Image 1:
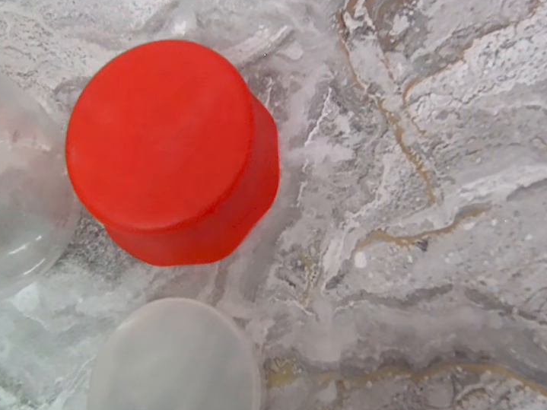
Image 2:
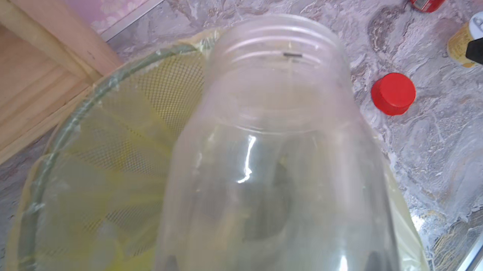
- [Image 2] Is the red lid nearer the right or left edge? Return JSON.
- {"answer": "right"}
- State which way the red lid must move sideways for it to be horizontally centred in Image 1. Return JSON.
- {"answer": "right"}
